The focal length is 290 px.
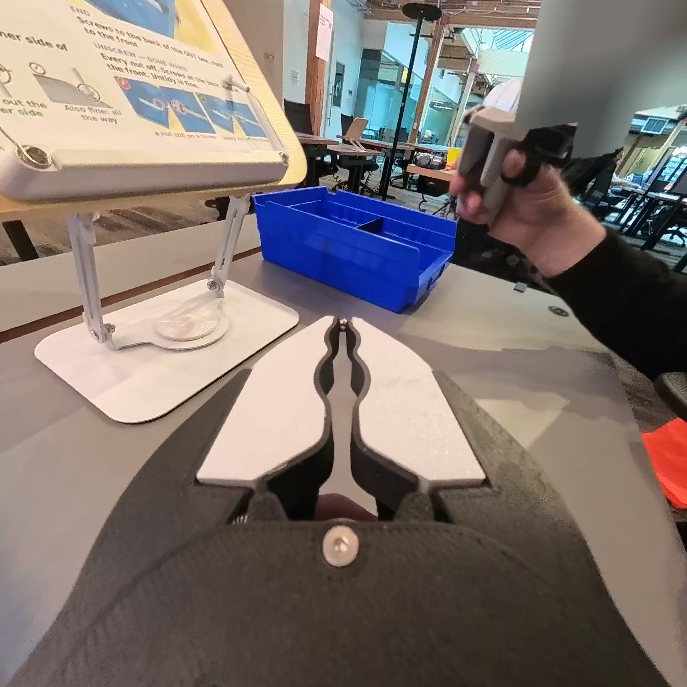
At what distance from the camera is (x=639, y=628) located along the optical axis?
174 millimetres

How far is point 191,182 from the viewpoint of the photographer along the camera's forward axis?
0.708 ft

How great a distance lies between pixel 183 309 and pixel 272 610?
14.10 inches

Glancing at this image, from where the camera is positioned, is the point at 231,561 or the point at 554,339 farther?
the point at 554,339

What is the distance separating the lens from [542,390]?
0.339m

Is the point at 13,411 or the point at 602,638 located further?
the point at 13,411

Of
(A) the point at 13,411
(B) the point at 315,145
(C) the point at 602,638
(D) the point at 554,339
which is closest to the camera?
(C) the point at 602,638

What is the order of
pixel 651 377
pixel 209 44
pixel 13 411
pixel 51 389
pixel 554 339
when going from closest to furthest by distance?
pixel 13 411
pixel 51 389
pixel 209 44
pixel 651 377
pixel 554 339

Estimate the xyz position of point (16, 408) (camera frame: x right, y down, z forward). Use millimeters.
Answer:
(-256, 51, 227)

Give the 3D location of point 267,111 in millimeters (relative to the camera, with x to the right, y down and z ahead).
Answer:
(-83, -253, 317)

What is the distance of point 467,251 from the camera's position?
2337 mm

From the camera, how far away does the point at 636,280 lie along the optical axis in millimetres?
330

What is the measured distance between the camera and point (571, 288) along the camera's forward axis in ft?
1.195

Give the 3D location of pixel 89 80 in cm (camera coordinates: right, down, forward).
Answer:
(-16.3, -16.9, 18.6)

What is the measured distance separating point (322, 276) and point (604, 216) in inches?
246.96

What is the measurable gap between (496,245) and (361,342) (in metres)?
2.420

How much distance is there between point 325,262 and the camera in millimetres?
446

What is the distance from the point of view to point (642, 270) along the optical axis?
32.8cm

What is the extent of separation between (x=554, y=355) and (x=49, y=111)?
0.539m

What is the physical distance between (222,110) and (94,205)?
0.159 m

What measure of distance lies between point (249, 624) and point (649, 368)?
497 mm

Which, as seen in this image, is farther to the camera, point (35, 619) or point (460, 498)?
point (35, 619)

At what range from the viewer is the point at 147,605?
0.139ft
